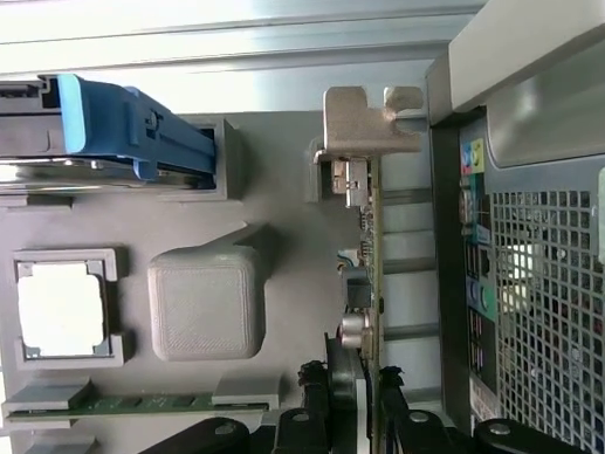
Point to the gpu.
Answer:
(364,253)

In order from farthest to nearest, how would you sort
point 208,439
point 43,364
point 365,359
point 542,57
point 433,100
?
1. point 43,364
2. point 433,100
3. point 365,359
4. point 542,57
5. point 208,439

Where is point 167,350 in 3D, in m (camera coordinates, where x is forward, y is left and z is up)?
(0.121, 0.035, -0.032)

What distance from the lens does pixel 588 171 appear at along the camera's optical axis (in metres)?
0.130

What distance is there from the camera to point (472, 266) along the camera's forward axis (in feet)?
0.774

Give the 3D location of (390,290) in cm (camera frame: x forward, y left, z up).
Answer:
(26.6, -5.1, -3.7)

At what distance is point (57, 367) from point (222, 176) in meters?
0.144

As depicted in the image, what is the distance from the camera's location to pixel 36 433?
0.878 feet

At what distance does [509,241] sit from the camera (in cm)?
18.9

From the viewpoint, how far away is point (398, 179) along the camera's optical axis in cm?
26.1

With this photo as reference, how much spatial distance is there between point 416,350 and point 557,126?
6.19 inches

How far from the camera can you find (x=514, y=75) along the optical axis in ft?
0.469

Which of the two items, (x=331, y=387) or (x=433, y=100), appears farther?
(x=433, y=100)

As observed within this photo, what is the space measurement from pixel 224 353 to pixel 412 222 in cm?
16.8

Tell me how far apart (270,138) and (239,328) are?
0.155 m

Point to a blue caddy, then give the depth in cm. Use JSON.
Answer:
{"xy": [129, 136], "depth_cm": 11.2}

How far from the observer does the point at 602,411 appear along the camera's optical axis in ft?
0.424

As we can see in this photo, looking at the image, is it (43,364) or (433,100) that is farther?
(43,364)

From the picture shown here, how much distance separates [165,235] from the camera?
0.854ft
